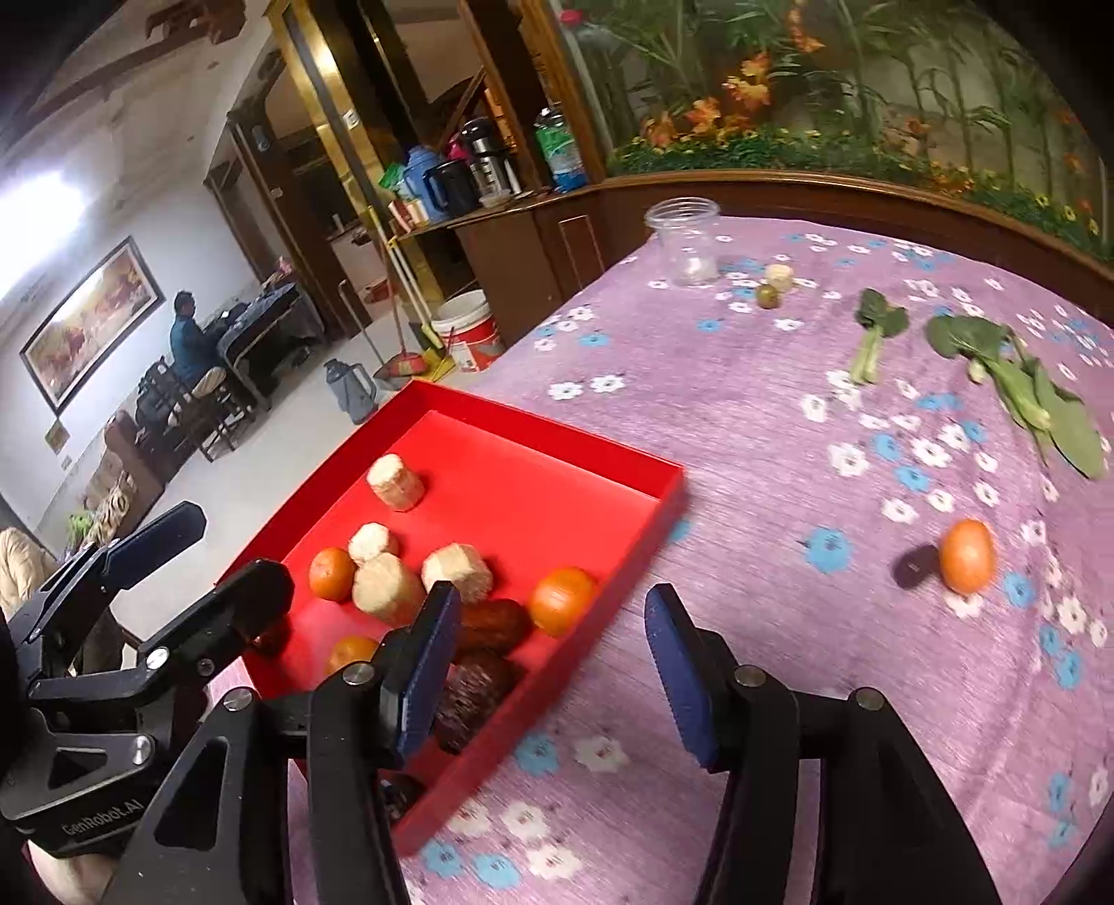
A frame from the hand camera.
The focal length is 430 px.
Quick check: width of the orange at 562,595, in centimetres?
3.2 cm.
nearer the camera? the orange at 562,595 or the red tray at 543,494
The orange.
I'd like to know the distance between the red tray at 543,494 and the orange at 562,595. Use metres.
0.090 m.
